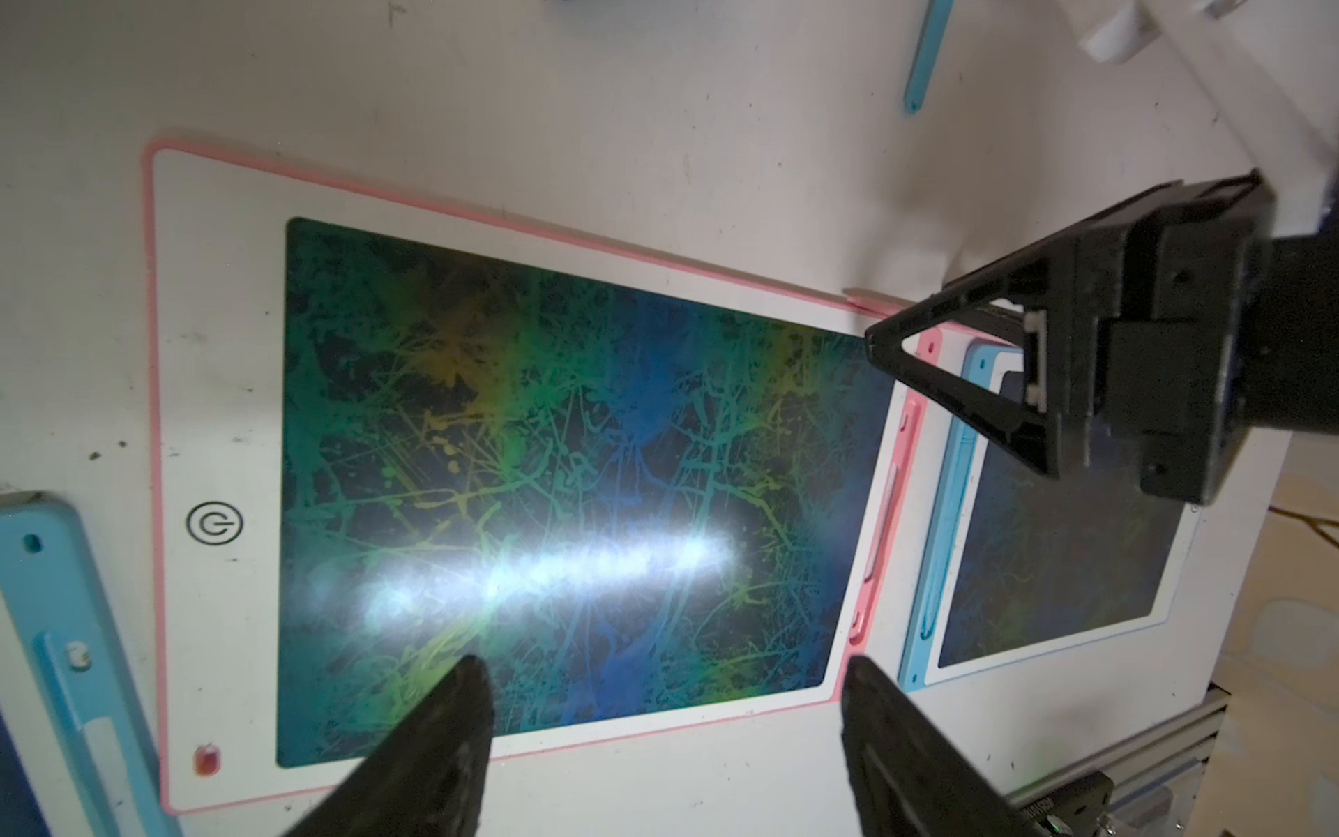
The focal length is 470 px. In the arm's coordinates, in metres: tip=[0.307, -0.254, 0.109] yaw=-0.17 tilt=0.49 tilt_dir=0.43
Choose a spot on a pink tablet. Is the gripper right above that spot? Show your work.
Pink tablet: pixel (579, 471)
Spot straight below the gripper: (568, 512)
Gap right in the image ≈ 0.005 m
Gap up in the image ≈ 0.015 m
Image right, in the arm's axes = (cos(yaw), sin(yaw)) = (cos(-0.17), sin(-0.17)) = (0.986, -0.169)
Image up, in the arm's axes = (-sin(yaw), cos(yaw)) = (0.169, 0.986)
Move = gap right · image right + gap up · image up = 0.005 · (0.986, -0.169) + 0.015 · (0.169, 0.986) = (0.007, 0.014) m
Target = tip + move = (0.307, -0.254) + (0.007, 0.014) = (0.314, -0.240) m
Distance to move = √(0.007² + 0.014²) = 0.016 m
Lined up (within 0.02 m)? 0.016 < 0.02, so yes
